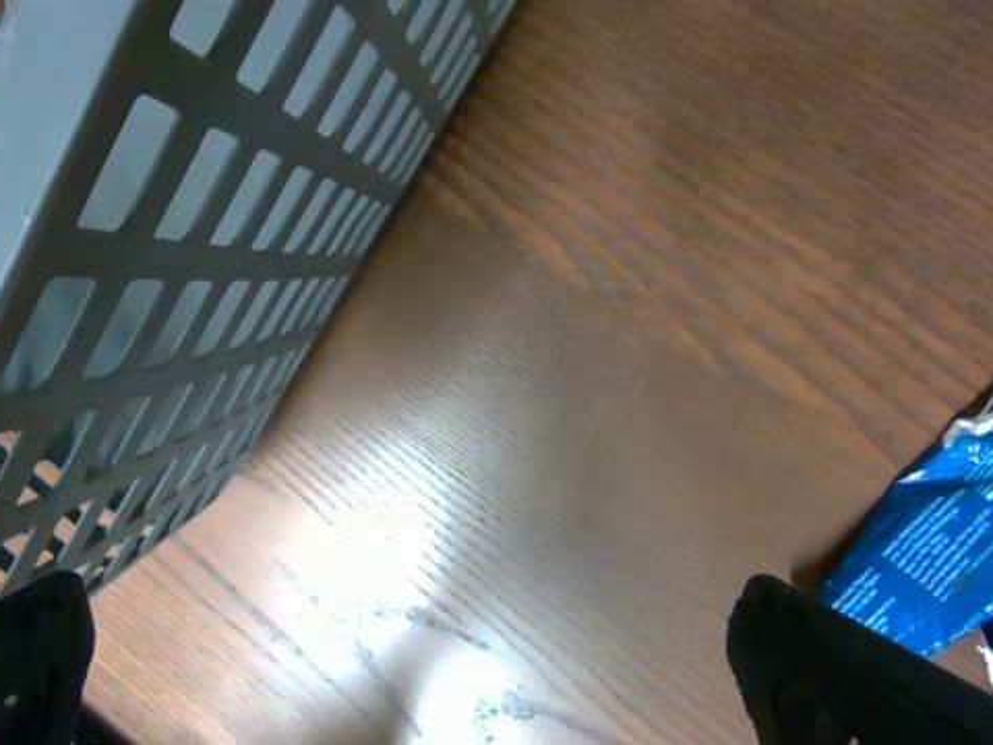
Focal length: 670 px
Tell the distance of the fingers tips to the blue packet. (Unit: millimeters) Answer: 293 millimeters
